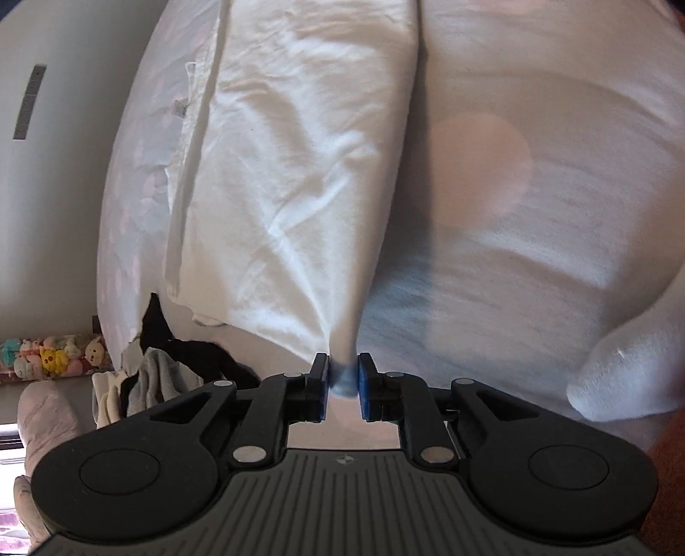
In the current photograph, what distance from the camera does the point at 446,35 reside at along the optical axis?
14.5 cm

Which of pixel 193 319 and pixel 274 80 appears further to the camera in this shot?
pixel 193 319

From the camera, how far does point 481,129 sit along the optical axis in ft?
0.465

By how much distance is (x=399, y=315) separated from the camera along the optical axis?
178mm

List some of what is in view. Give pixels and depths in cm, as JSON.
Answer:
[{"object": "white folded garment", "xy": [291, 171], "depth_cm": 22.0}]

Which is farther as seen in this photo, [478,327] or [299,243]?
[299,243]

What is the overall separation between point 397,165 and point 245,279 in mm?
164

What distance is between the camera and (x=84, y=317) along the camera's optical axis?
154.3 cm

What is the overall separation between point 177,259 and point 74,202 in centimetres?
163.7

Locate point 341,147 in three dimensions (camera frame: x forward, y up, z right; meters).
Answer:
(0.176, 0.081, 0.000)

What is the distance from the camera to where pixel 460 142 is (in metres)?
0.150

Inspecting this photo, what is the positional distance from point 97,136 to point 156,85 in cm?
122.8

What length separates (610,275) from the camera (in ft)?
0.351

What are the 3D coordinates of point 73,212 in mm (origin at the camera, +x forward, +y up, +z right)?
(1300, 416, -1509)

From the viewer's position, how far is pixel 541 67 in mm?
115

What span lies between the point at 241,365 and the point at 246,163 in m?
0.184

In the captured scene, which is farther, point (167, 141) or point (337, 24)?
point (167, 141)

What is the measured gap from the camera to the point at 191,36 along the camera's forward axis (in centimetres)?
41.4
